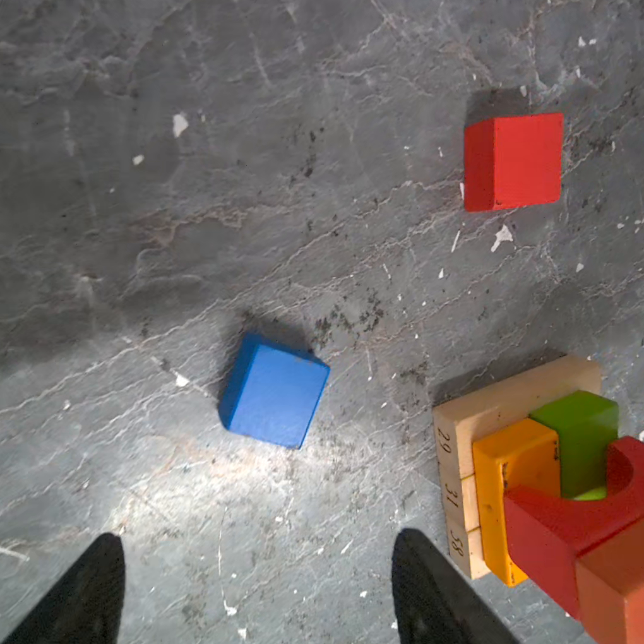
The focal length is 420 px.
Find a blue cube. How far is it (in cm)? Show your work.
Pixel: (275, 384)
Opposite edges: (256, 438), (289, 347)
Size in the image = √((289 - 256)² + (438 - 347)²) = 97 px
True size ≈ 3.1 cm
Distance = focal length × true size / size in the image = 420 × 3.1 / 97 = 13.4 cm
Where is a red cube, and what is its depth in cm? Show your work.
Pixel: (511, 148)
Opposite edges: (464, 162), (561, 162)
Size in the image = 561 - 464 = 97 px
True size ≈ 3.4 cm
Distance = focal length × true size / size in the image = 420 × 3.4 / 97 = 14.7 cm
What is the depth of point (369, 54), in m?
0.144
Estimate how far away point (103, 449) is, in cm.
14.4
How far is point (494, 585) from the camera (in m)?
0.212
